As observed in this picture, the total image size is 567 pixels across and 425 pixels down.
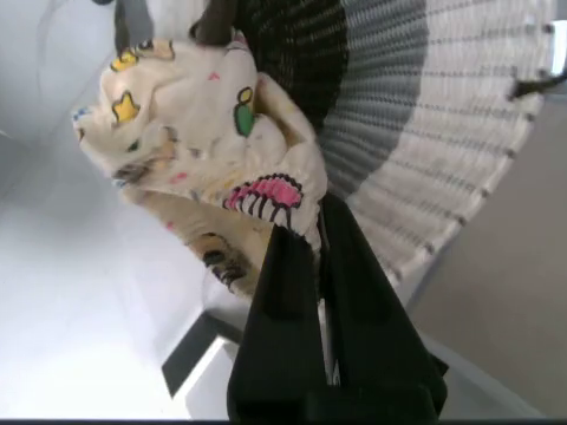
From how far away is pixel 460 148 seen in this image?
1.346 feet

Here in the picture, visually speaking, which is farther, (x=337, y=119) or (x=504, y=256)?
(x=504, y=256)

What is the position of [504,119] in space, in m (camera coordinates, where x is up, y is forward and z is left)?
(0.093, 0.383, -0.222)

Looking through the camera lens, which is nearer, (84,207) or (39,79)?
(39,79)

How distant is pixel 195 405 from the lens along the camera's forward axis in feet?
2.255

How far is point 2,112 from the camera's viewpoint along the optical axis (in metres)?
0.550

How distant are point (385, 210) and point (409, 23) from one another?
0.816ft

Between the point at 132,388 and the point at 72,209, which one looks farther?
the point at 132,388

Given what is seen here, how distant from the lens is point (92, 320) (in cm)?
71.0

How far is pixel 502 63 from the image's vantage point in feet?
1.270

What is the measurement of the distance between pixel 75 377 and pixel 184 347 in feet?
0.709

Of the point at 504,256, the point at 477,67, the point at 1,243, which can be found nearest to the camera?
the point at 477,67

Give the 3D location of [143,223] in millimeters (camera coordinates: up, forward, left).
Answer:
(-21, 698, 260)

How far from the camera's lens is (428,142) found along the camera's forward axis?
0.445 m

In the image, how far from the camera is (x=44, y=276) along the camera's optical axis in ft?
2.112

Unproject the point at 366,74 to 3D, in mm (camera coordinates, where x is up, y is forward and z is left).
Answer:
(201, 556, -120)

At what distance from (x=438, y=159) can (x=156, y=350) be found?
2.191 feet

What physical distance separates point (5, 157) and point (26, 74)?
12.9cm

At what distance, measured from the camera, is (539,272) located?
96.1cm

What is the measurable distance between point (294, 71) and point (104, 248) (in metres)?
0.474

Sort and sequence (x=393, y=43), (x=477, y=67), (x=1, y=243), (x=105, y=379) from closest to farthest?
(x=477, y=67)
(x=393, y=43)
(x=1, y=243)
(x=105, y=379)

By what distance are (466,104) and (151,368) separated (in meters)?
0.763

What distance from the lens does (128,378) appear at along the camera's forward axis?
30.97 inches
